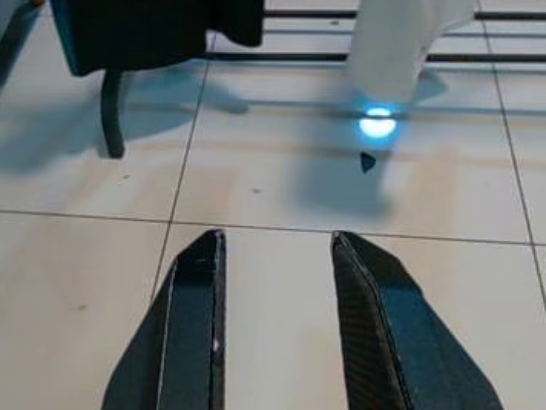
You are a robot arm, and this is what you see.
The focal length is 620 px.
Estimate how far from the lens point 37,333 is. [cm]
85.7

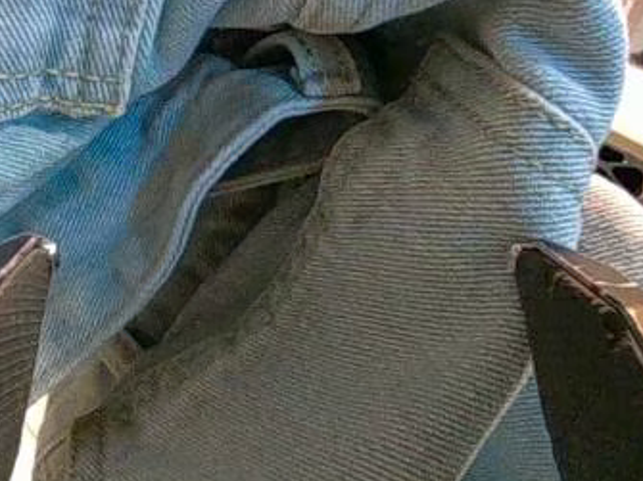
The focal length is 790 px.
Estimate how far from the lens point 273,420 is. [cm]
13.1

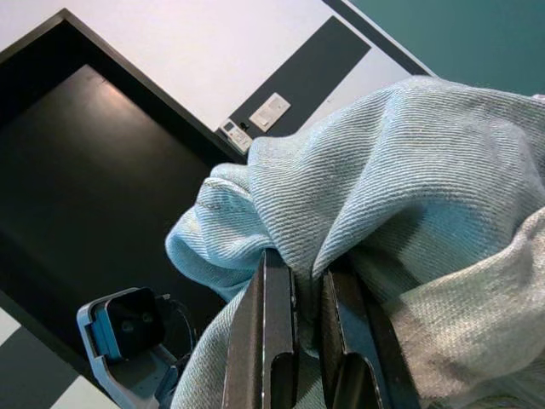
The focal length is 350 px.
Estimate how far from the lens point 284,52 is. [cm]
122.6

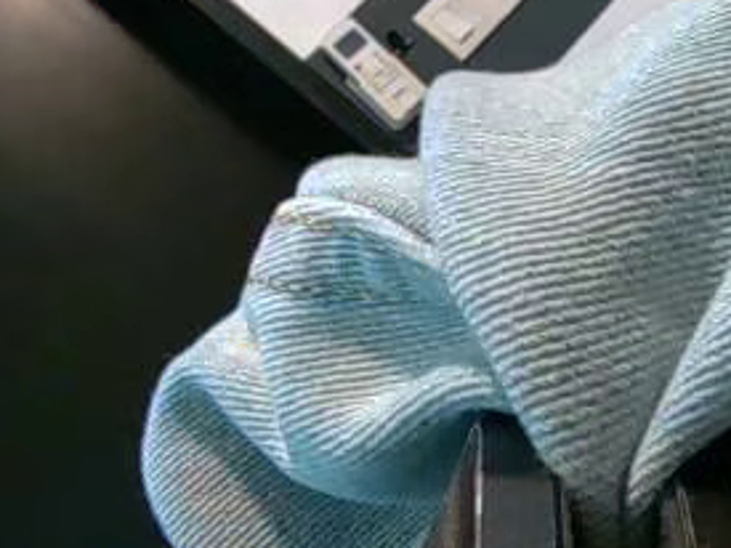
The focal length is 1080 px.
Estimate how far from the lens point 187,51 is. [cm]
112.1

